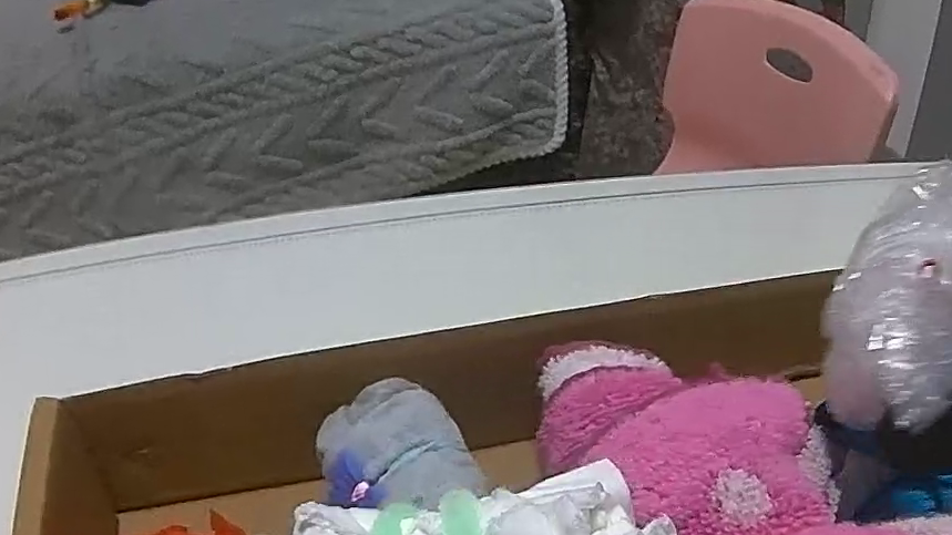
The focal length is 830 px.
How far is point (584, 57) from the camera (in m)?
1.001
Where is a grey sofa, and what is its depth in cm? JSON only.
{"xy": [132, 114], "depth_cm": 85.8}
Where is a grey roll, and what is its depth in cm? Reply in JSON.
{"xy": [399, 448], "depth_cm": 19.7}
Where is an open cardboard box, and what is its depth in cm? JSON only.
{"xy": [65, 481], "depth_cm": 18.6}
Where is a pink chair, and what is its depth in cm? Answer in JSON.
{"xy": [777, 82], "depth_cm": 71.2}
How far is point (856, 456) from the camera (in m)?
0.169
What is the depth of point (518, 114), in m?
0.998
